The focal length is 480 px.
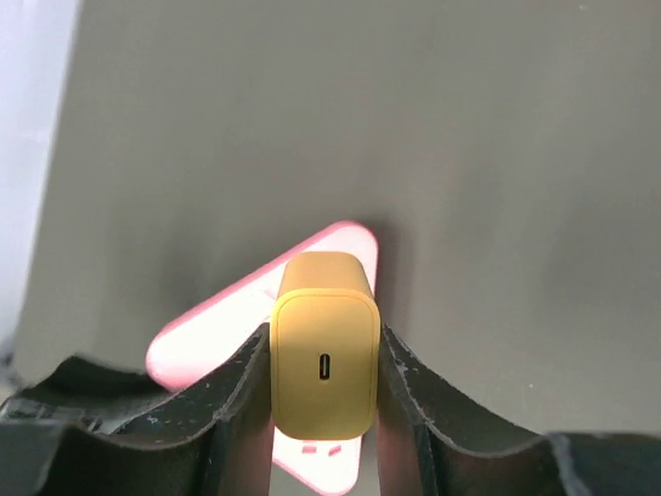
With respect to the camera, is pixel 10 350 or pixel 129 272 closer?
pixel 129 272

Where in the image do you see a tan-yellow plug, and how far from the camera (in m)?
(323, 361), 0.121 m

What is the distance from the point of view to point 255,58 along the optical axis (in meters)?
0.313

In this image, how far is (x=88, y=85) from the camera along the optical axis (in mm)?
407

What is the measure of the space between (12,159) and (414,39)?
1.401 ft

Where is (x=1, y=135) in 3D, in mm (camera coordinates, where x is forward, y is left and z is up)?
(464, 316, 108)

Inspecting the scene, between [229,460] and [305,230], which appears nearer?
[229,460]

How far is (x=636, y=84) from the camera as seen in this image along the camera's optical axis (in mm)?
205

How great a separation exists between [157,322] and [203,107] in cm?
16.8

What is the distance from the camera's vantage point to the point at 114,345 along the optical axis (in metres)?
0.403

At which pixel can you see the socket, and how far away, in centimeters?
[230,325], 23.9 centimeters

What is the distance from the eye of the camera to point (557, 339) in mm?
225

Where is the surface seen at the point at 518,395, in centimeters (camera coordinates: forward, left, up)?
(23.5, -9.5, -7.5)

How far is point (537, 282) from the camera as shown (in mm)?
228

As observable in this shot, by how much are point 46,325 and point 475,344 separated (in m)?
0.411

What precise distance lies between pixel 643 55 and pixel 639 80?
0.011 meters

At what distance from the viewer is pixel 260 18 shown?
310 mm

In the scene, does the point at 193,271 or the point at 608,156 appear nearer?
the point at 608,156

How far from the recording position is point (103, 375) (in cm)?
27.5
